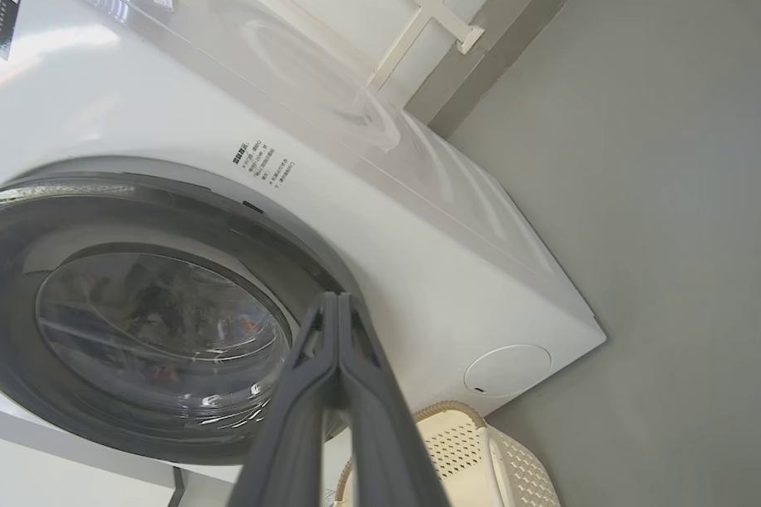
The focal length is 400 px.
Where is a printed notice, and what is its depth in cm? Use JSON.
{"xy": [257, 158], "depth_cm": 33.0}
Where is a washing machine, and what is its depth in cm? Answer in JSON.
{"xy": [129, 174], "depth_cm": 31.1}
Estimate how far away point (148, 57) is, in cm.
28.7
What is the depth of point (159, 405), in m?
0.543
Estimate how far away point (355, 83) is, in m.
0.594
